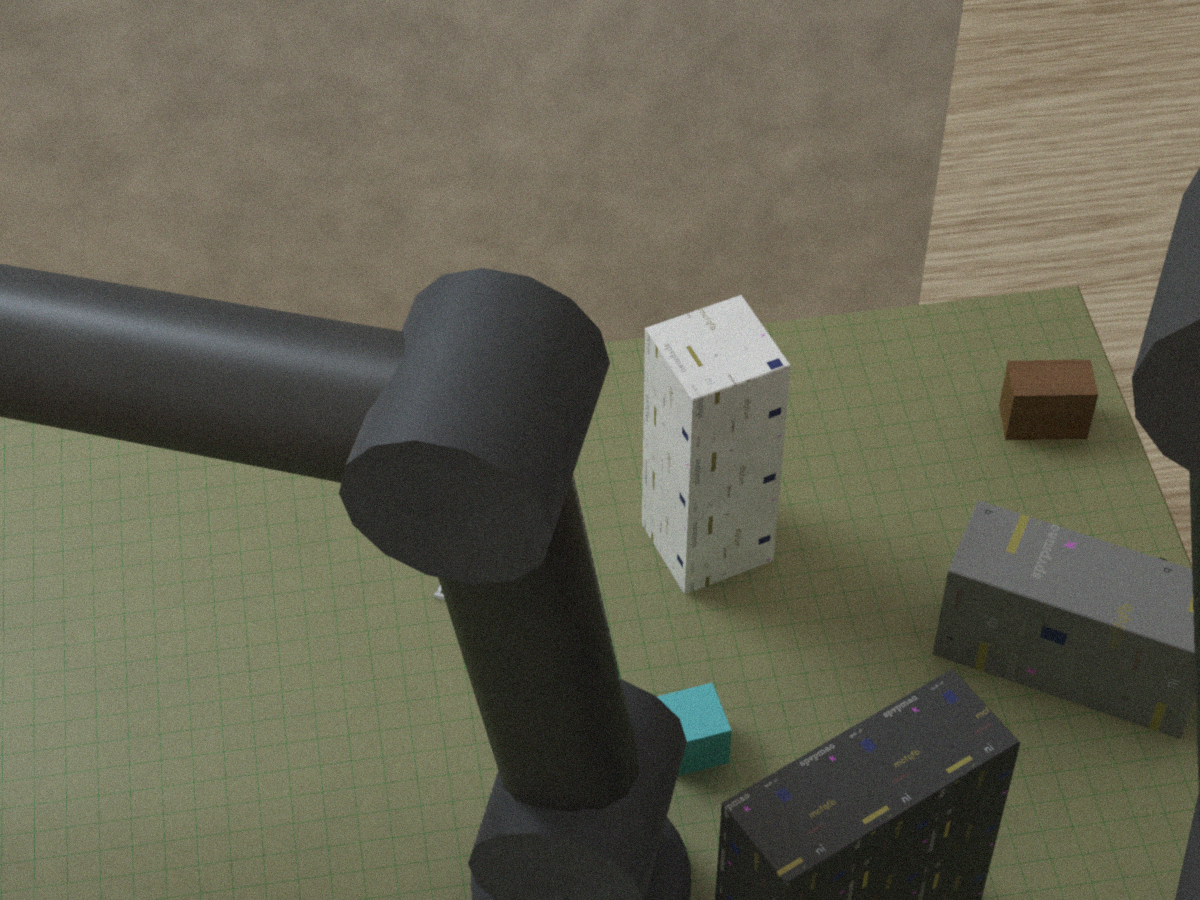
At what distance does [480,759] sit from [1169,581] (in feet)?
1.46

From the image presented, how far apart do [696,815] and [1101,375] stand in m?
0.47

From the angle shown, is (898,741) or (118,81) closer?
(898,741)

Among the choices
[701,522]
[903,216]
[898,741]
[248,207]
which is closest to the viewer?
[898,741]

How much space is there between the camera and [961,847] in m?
1.28

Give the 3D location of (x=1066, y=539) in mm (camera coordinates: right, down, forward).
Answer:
(293, 56, 1456)

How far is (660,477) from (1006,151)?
1561mm

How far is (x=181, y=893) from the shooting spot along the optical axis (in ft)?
4.59

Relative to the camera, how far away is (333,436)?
1.06 m

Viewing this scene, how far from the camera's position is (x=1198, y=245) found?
2.847 ft

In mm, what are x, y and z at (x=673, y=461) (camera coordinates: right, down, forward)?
(47, 7, 1467)

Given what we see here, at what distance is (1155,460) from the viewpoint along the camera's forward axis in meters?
2.61

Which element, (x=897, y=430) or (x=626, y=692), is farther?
(x=897, y=430)

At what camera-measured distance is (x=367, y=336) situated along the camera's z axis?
1.07 metres

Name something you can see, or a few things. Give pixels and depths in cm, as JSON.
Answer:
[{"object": "box", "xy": [713, 442], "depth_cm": 143.2}]

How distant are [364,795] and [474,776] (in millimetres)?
69

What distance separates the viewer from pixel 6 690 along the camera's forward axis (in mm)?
1495

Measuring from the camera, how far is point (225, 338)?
1.08 meters
